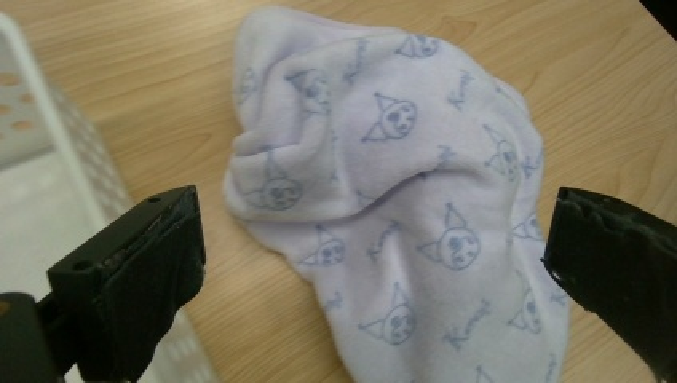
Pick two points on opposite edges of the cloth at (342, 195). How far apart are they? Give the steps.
Real span ≈ 17.0 cm
Opposite edges: (225, 195), (537, 195)
Span in the image = 537 - 225 = 312 px
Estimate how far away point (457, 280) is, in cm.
15.7
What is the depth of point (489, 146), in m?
0.166
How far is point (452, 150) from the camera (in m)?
0.160
